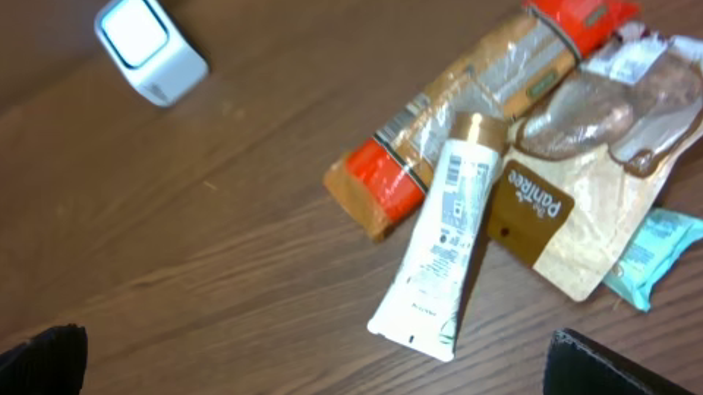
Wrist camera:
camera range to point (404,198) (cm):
44
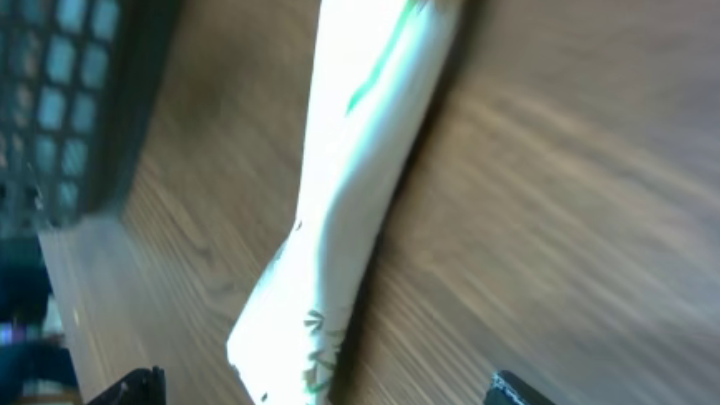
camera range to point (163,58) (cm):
42
